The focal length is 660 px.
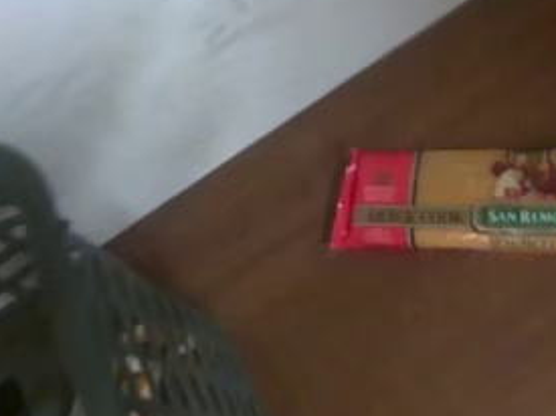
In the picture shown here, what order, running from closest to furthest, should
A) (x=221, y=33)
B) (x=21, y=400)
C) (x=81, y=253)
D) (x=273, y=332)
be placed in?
(x=21, y=400) < (x=81, y=253) < (x=221, y=33) < (x=273, y=332)

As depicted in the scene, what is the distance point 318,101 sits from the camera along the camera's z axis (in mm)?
636

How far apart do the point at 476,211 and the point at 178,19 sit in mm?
269

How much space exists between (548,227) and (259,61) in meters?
0.274

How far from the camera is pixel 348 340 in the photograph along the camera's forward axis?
0.546 meters

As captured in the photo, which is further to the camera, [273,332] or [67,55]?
[273,332]

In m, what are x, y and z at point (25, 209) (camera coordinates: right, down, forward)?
(-0.128, 0.000, 0.362)

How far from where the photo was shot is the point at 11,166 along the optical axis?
0.374 m

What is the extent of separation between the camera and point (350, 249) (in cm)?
57.1

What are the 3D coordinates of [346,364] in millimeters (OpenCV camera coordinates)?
(58, 127, 540)

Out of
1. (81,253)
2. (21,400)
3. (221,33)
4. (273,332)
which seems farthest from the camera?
(273,332)

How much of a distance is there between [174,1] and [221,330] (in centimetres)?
26.7

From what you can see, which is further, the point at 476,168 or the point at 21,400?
the point at 476,168

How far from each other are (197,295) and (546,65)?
0.378m

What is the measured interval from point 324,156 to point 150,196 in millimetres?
173

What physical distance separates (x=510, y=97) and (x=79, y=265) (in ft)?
1.260

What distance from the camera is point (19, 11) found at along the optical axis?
436 mm

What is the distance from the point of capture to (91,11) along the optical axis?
457 millimetres

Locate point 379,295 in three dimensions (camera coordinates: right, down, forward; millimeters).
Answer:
(86, 73, 547)

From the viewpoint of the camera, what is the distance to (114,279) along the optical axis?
0.401 meters

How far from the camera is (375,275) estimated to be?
0.554 meters

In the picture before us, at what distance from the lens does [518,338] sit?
488mm

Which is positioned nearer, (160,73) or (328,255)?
(160,73)
